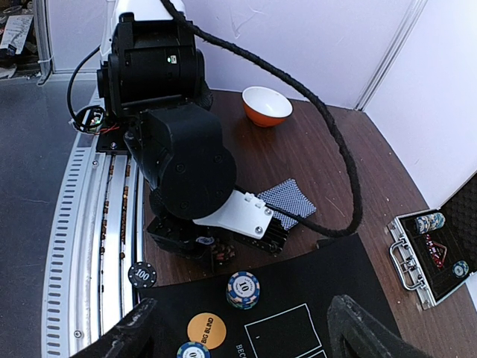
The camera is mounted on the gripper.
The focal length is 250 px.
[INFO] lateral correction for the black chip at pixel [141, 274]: left
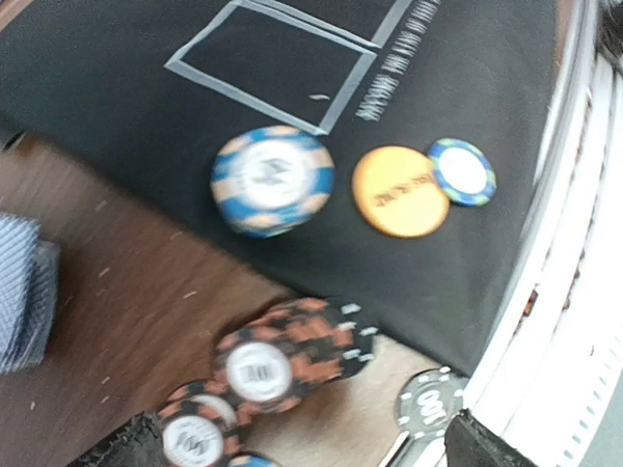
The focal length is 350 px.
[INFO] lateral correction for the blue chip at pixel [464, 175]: right
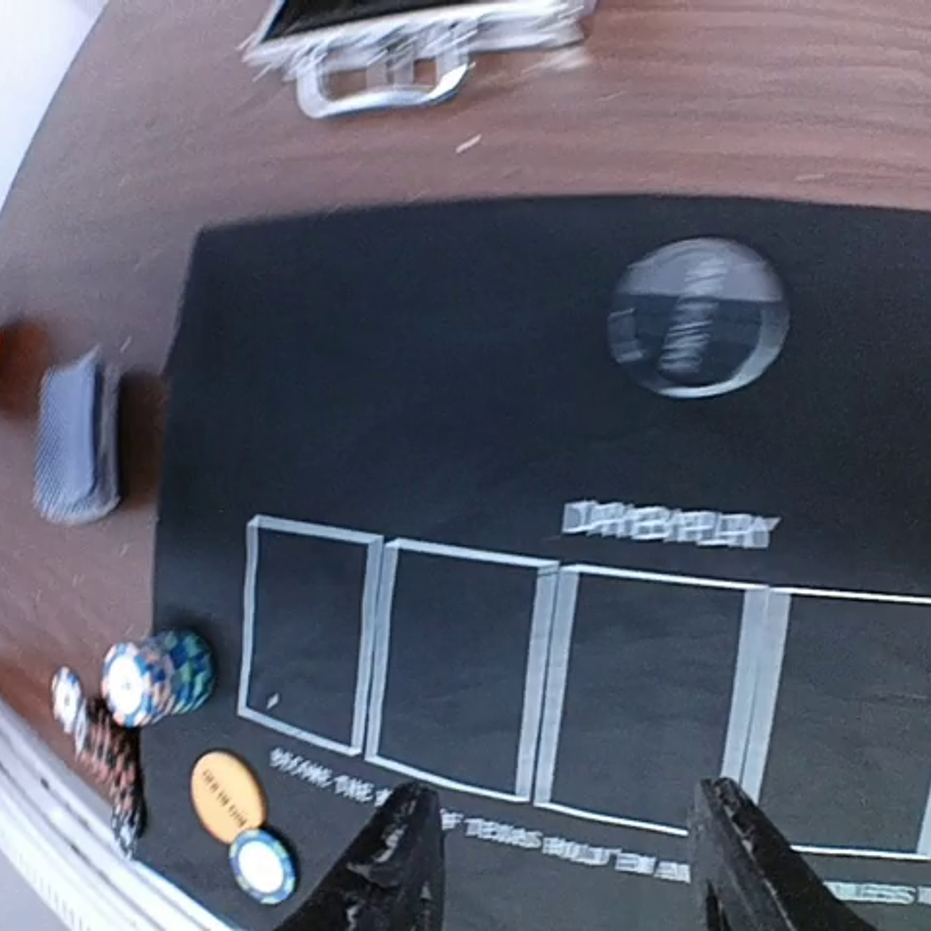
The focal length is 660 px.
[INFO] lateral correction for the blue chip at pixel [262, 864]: left
